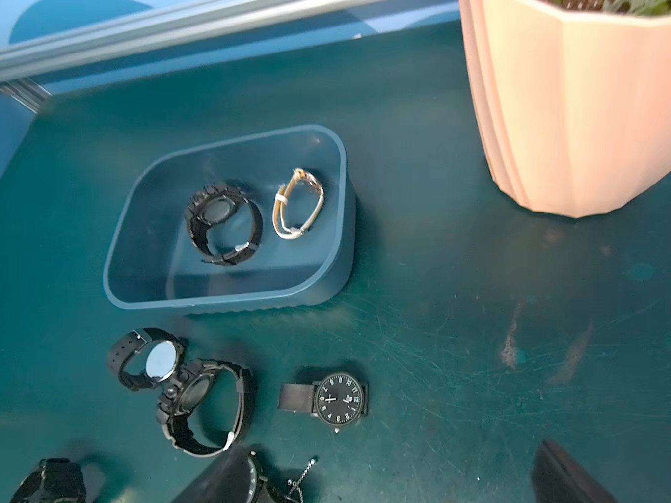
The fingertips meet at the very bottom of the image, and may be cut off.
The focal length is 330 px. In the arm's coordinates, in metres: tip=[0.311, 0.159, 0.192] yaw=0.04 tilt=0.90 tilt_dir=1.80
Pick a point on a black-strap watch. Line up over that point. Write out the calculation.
Black-strap watch: at (221, 199)
Spot straight below the gripper: (437, 451)
Offset right in the picture: about -0.212 m
Offset up in the picture: about 0.225 m
Picture right, in the arm's axes = (cos(yaw), sin(yaw)) = (cos(0.04), sin(0.04)) = (0.999, 0.040)
Picture up, in the arm's axes = (-sin(yaw), cos(yaw)) = (-0.040, 0.999)
Move = offset right * picture right + offset up * picture up = -0.212 * (0.999, 0.040) + 0.225 * (-0.040, 0.999) = (-0.221, 0.216) m
New position = tip + move = (0.311, 0.159) + (-0.221, 0.216) = (0.090, 0.375) m
Length of the move = sqrt((-0.221)^2 + 0.216^2) = 0.309 m
Lined up before moving (within 0.02 m)? 0.309 >= 0.02, so no
